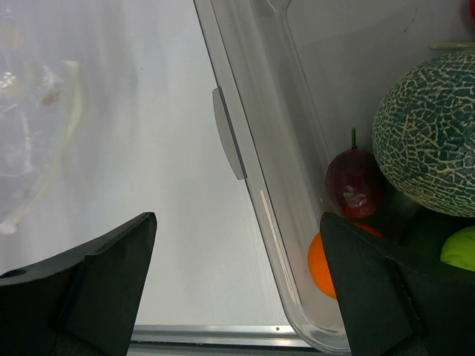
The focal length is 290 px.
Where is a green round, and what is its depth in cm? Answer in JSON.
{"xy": [424, 122], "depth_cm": 18.3}
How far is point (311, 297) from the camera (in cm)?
27.6
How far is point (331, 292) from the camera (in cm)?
25.8
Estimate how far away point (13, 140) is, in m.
0.576
